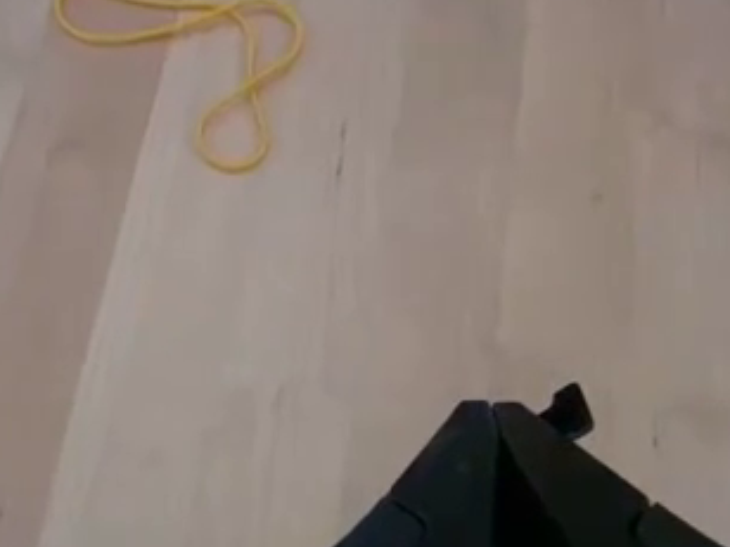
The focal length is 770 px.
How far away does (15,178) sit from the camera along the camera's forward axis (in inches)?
11.29

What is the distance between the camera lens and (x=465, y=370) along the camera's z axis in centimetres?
27.1

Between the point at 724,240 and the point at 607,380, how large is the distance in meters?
0.077

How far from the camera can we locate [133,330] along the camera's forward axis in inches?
10.63

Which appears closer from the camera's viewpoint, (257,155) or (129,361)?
(129,361)

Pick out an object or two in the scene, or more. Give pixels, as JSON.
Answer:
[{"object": "yellow rubber band", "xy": [254, 3]}]

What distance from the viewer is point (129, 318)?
0.271 metres

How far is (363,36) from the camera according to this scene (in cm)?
31.7

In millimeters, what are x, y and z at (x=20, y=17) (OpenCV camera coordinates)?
(-135, -100, 310)

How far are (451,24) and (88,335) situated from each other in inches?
7.41

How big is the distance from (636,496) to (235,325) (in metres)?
0.212

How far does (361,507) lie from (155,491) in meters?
0.068

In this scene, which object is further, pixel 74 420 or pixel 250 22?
pixel 250 22

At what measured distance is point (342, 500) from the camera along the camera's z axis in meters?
0.254

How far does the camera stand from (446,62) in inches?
12.38

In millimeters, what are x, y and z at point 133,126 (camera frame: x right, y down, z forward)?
(-87, -55, 297)

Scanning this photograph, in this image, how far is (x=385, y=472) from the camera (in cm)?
25.8

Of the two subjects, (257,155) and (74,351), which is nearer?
(74,351)
